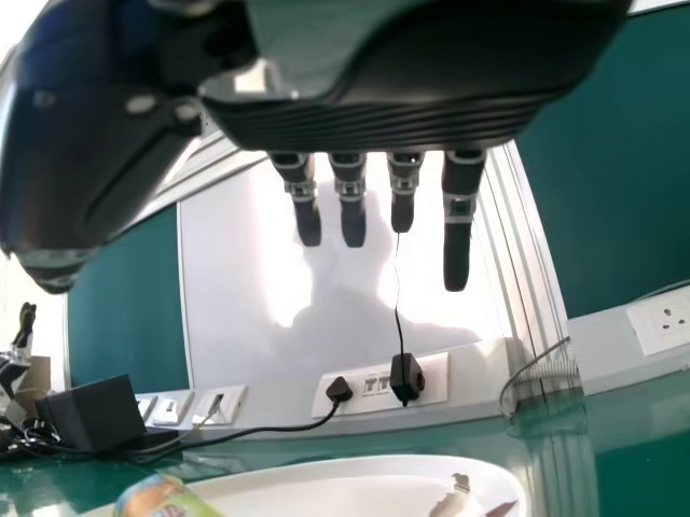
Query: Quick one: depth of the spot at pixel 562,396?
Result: The depth is 0.472 m.
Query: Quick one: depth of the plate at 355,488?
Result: The depth is 0.295 m.
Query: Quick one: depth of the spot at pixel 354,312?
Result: The depth is 0.697 m.
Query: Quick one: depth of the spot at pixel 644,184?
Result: The depth is 0.528 m.
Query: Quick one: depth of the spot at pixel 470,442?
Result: The depth is 0.399 m.
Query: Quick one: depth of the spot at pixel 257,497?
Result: The depth is 0.304 m.
